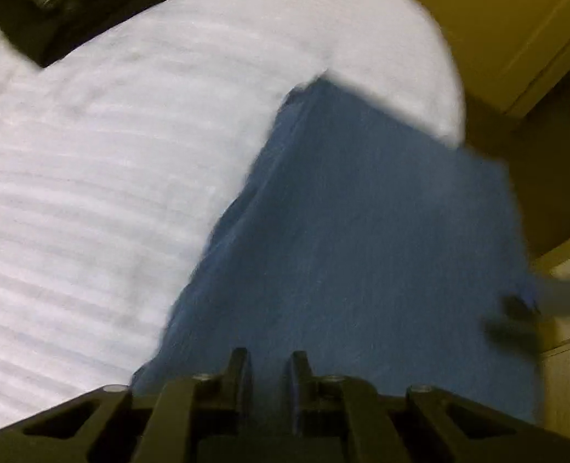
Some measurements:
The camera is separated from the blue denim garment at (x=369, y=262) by 221 mm.
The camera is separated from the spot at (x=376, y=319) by 203 mm.
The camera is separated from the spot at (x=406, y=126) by 283 mm.
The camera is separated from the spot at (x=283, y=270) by 205 mm.
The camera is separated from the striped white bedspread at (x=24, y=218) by 207 mm.
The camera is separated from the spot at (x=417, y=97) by 358 mm.
